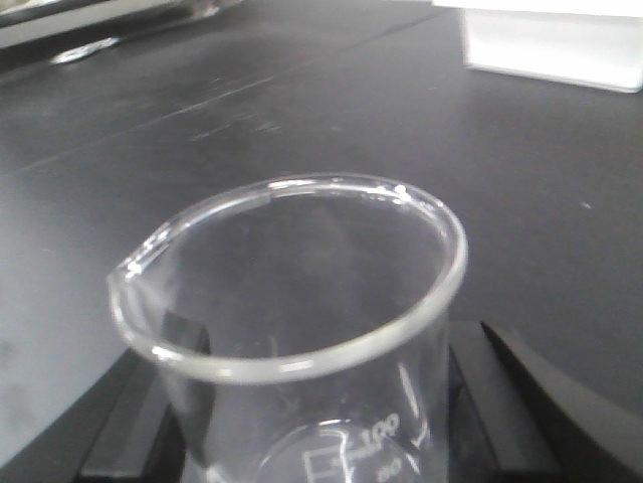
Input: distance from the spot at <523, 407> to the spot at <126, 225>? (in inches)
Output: 11.5 inches
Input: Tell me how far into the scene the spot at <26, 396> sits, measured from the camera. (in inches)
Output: 8.3 inches
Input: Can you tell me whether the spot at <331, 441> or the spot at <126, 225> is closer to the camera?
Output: The spot at <331, 441>
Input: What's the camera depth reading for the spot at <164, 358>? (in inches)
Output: 3.1 inches
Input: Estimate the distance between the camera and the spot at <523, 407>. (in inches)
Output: 3.2 inches
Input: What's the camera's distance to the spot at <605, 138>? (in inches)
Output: 12.7 inches
